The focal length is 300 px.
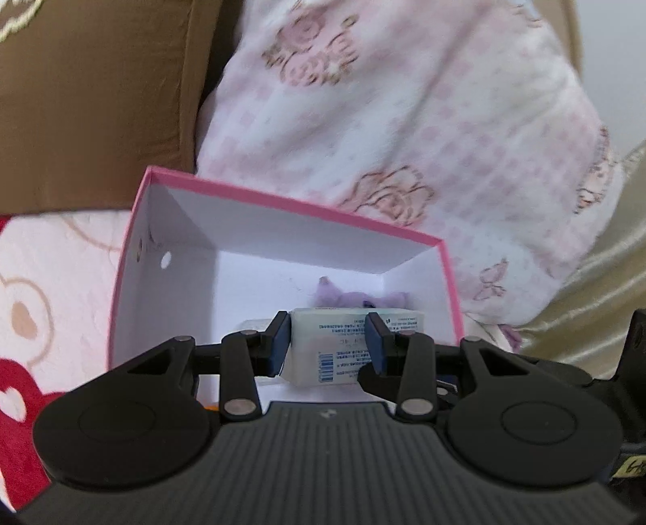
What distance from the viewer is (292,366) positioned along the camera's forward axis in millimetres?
149

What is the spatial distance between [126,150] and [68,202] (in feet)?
0.27

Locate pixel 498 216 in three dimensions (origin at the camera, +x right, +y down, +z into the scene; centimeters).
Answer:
(19.6, -4.4, 30.4)

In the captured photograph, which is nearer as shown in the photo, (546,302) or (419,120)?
(419,120)

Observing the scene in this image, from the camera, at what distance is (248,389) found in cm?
6.9

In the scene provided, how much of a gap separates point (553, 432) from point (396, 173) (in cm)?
24.1

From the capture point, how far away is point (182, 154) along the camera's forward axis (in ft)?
0.72

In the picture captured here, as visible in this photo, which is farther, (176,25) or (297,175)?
(297,175)

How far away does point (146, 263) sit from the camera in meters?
0.23

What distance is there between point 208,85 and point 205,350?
229 mm

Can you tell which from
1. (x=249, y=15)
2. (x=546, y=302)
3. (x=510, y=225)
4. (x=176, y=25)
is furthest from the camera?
(x=546, y=302)

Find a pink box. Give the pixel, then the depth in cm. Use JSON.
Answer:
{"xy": [291, 204], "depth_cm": 20.7}

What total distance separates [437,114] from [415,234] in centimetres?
10.8

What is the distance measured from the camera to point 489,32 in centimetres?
15.8

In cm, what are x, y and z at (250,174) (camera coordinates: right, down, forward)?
(-6.3, -6.8, 24.3)

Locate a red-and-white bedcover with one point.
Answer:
(49, 291)

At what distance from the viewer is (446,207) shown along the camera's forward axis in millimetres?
292

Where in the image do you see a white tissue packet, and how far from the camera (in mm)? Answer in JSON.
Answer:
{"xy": [335, 355], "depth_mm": 153}

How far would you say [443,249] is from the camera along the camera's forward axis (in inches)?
10.97

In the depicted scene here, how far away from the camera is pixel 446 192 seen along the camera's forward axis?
0.28 m
